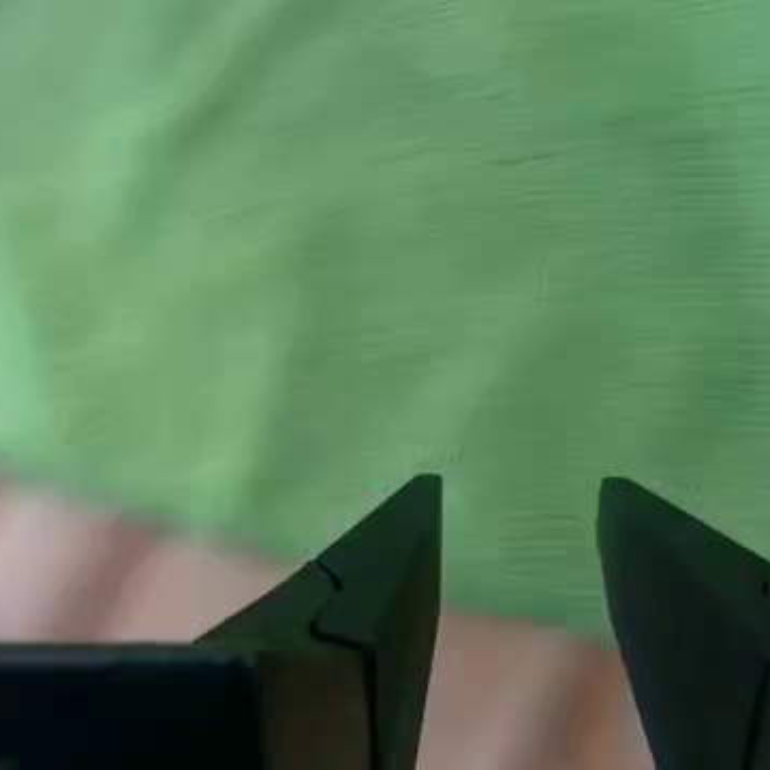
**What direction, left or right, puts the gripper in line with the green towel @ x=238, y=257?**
left

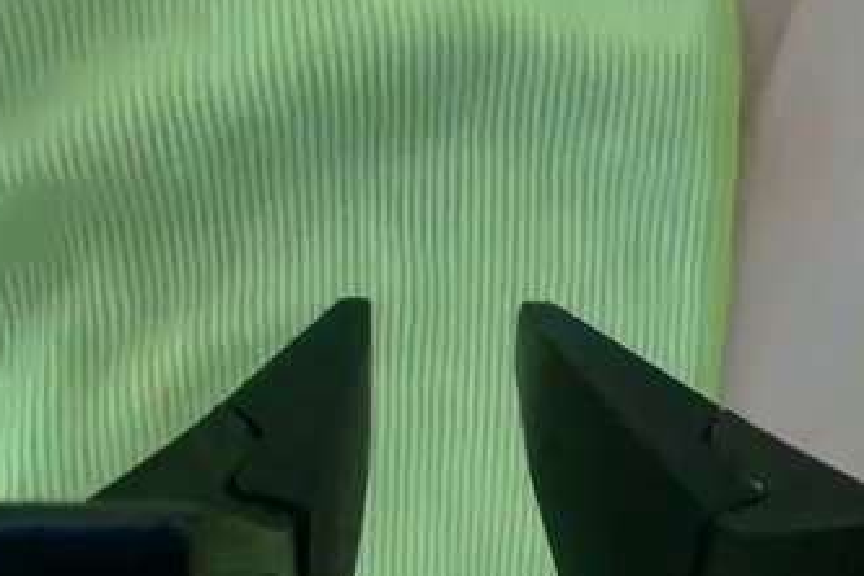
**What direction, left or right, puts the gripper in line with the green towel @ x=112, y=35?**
left

